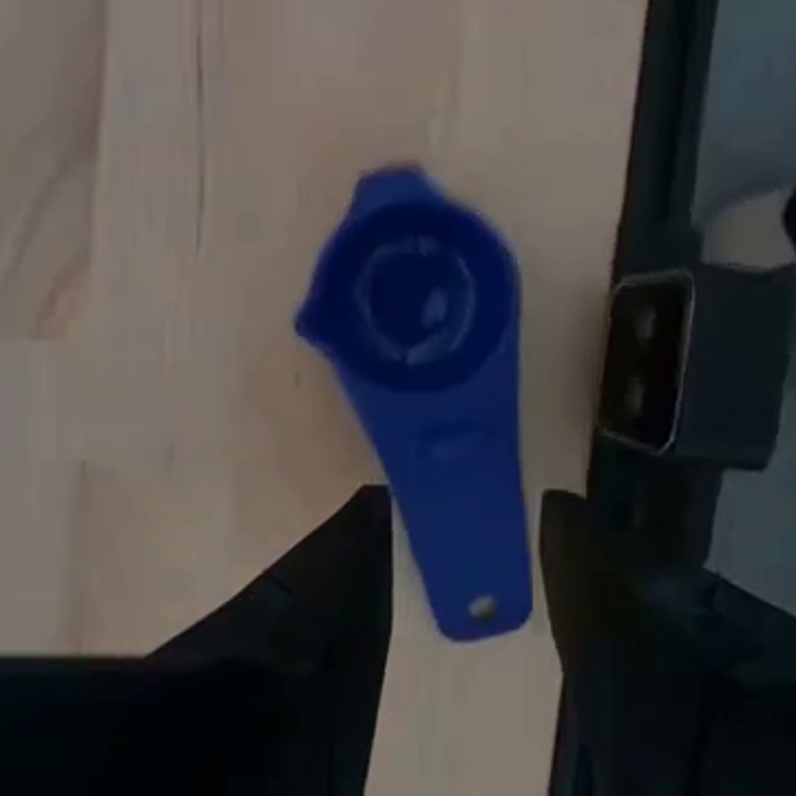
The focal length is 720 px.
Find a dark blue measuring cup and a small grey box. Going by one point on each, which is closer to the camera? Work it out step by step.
Dark blue measuring cup: at (421, 332), depth ~ 19.9 cm
Small grey box: at (673, 363), depth ~ 16.8 cm
Depths: 16.8 < 19.9
Closer to the camera: small grey box
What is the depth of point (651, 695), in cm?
7.2
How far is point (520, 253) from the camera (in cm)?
21.2
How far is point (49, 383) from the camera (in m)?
0.205
